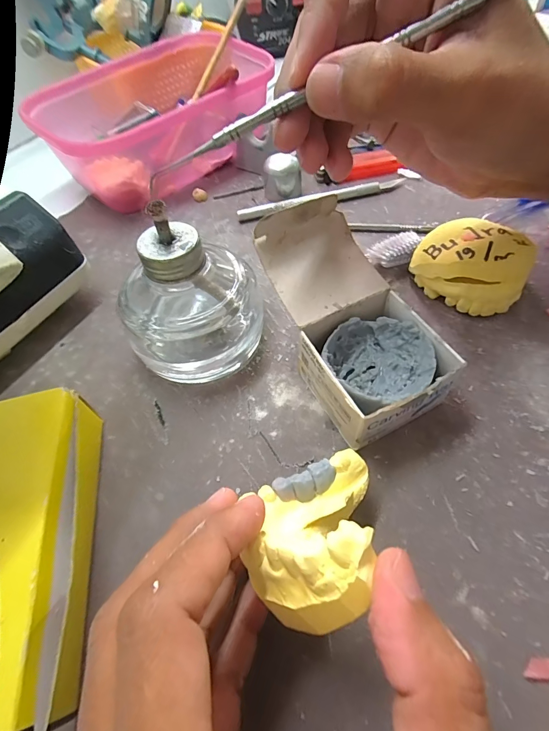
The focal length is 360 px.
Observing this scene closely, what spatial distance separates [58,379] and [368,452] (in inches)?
6.95

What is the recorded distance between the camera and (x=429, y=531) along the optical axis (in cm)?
15.1

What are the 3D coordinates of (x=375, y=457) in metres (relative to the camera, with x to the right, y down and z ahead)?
(0.047, 0.043, 0.169)

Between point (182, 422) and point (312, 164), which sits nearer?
point (312, 164)

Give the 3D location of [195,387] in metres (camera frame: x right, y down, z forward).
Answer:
(-0.044, 0.012, 0.198)

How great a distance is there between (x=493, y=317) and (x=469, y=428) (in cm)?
7.5

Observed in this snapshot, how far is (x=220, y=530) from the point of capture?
97 millimetres

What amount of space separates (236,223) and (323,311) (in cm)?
14.6

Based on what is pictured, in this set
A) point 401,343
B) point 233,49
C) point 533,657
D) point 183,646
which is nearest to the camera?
point 183,646

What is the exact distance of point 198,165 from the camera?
323 millimetres

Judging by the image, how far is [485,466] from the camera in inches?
6.45

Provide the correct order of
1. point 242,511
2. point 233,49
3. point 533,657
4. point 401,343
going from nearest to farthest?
point 242,511 → point 533,657 → point 401,343 → point 233,49

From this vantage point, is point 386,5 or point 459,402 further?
point 459,402

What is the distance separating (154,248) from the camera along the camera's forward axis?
162 mm

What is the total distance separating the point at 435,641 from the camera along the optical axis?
7.9 centimetres

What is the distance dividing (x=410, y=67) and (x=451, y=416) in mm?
142

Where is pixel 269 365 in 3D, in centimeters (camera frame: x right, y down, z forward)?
(-0.3, 0.0, 20.4)

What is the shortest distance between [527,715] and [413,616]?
8.3 centimetres

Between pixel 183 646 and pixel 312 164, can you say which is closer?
pixel 183 646

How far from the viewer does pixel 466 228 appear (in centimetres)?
21.0

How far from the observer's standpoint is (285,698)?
124mm

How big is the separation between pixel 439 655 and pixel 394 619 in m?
0.010

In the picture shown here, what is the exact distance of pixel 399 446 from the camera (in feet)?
0.563
